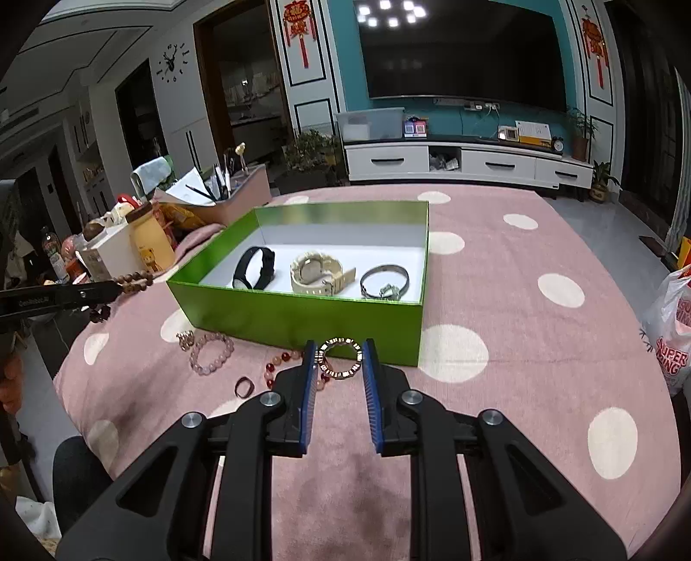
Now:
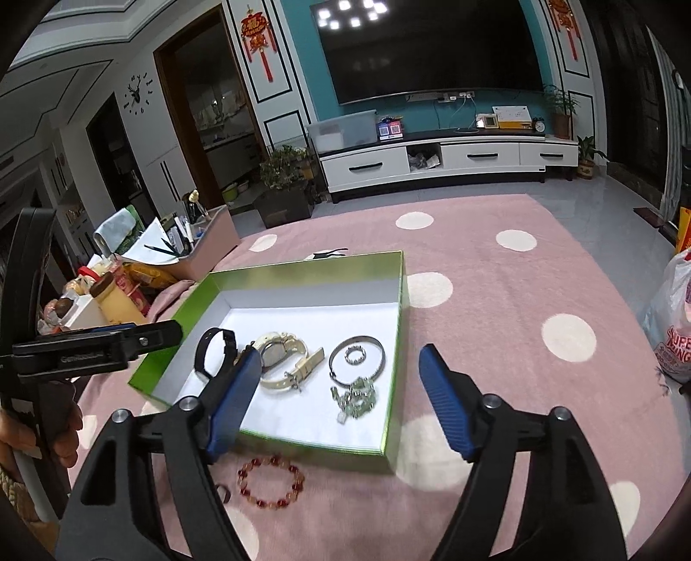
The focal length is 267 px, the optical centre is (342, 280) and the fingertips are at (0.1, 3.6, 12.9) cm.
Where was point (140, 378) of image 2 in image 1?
[184, 273]
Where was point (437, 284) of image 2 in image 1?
[451, 240]
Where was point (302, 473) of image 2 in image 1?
[330, 365]
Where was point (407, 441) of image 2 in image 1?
[427, 342]
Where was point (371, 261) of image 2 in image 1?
[401, 207]
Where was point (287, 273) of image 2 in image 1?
[325, 214]
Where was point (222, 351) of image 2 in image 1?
[258, 271]
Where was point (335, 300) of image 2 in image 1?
[365, 240]
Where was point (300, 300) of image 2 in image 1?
[334, 237]
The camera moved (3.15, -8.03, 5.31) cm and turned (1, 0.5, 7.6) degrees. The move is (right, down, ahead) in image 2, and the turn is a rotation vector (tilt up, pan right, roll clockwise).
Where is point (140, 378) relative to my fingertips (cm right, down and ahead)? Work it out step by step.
In image 1: (184, 273)
Lens distortion: too large to triangulate
Depth by eye ~ 22.1 cm
Right of the camera ~ -22.7 cm
Down from the camera ~ 11.1 cm
Offset = (right, down, depth) - fingertips = (-22.7, 11.1, 22.1) - (0.1, 3.6, 12.9) = (-22.8, 7.5, 9.2) cm
Is that point where the fingertips would close? no
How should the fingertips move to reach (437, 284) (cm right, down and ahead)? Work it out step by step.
In image 1: (451, 240)
Lens distortion: too large to triangulate
Depth by eye ~ 32.7 cm
Right of the camera ~ 12.2 cm
Down from the camera ~ 0.5 cm
Offset = (right, down, depth) - fingertips = (12.2, 0.5, 32.7) - (0.1, 3.6, 12.9) = (12.1, -3.1, 19.8) cm
Is that point where the fingertips would close? no
